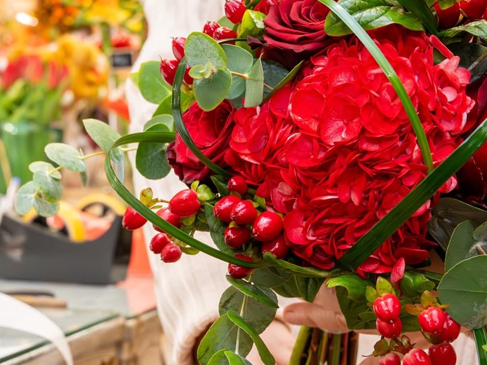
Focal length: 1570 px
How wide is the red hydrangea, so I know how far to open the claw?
About 0.170 m.
